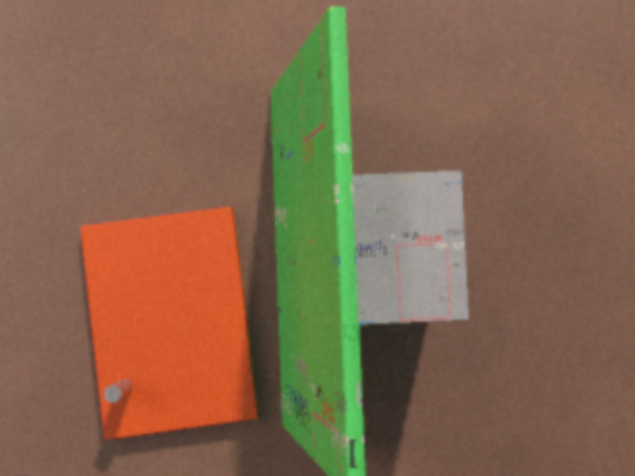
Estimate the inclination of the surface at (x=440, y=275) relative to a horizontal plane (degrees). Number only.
0
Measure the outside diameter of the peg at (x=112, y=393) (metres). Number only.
0.006
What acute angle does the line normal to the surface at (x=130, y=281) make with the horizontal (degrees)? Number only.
90
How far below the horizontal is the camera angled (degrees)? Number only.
88
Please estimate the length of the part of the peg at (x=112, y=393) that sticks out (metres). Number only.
0.021
